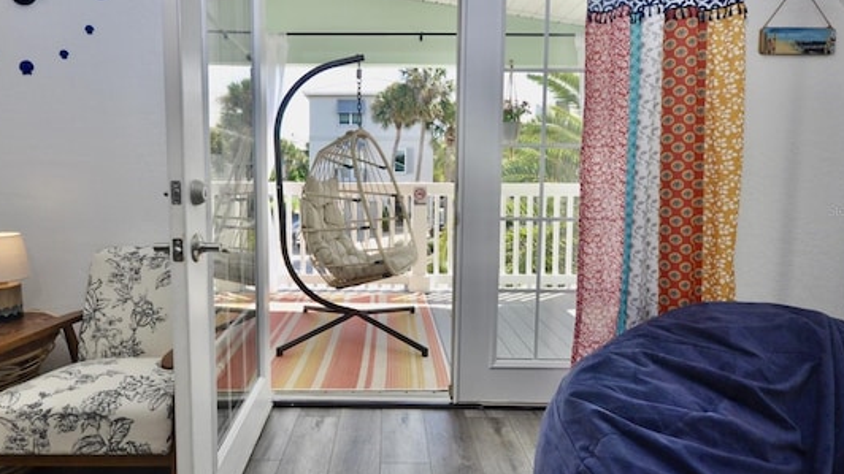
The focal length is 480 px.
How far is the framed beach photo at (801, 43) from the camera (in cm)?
203.5
